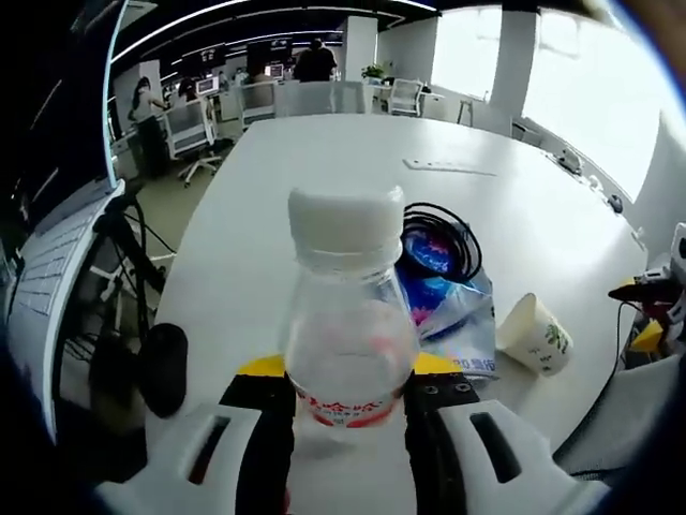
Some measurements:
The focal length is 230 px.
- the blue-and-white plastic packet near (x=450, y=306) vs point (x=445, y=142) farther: point (x=445, y=142)
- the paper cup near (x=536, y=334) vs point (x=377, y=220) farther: the paper cup near (x=536, y=334)
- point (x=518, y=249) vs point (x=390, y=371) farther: point (x=518, y=249)
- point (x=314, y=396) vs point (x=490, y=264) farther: point (x=490, y=264)
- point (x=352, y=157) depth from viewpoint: 50cm
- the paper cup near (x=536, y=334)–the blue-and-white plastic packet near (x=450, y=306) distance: 9cm
